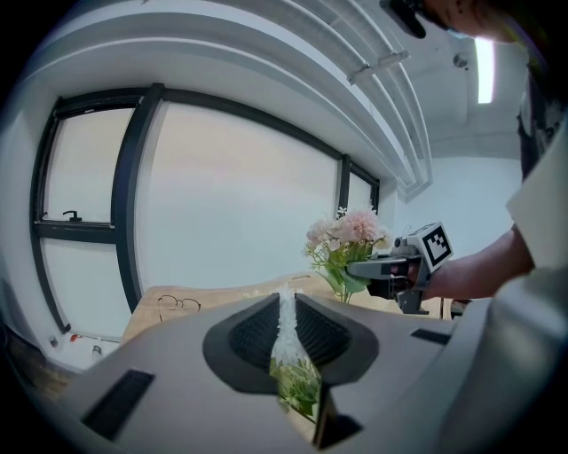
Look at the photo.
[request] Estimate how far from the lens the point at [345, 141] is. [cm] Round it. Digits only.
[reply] 101
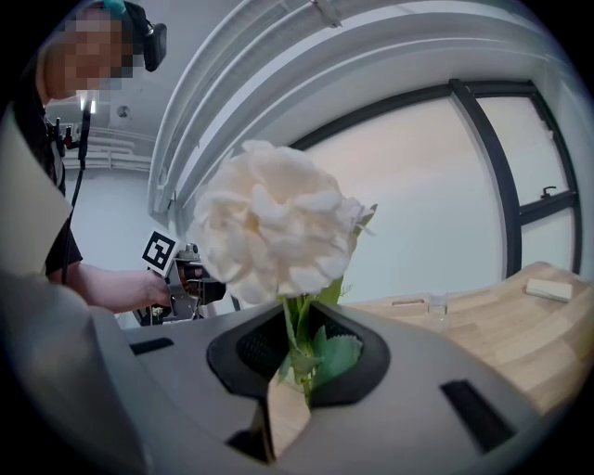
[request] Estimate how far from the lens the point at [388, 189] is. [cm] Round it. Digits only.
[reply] 73
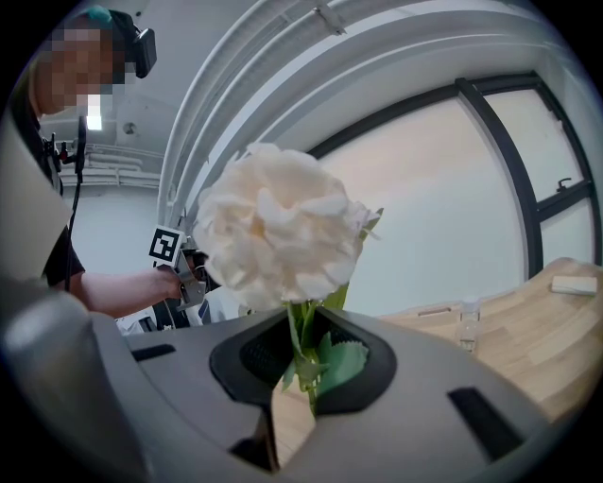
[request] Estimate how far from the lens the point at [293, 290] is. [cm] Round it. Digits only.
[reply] 9
